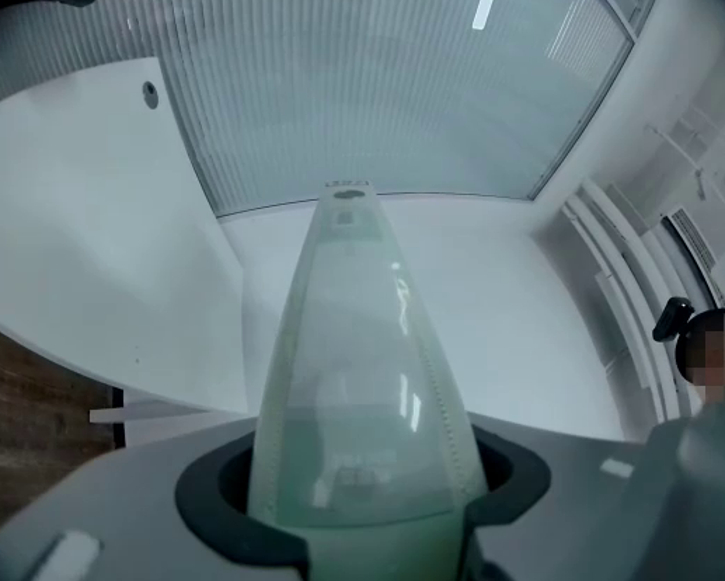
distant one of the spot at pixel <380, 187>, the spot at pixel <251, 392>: spot at pixel <380, 187>
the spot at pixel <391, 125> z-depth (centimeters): 59.6
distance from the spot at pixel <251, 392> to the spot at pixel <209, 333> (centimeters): 25.8
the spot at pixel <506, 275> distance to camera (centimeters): 103.9
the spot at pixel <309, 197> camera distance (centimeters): 76.2
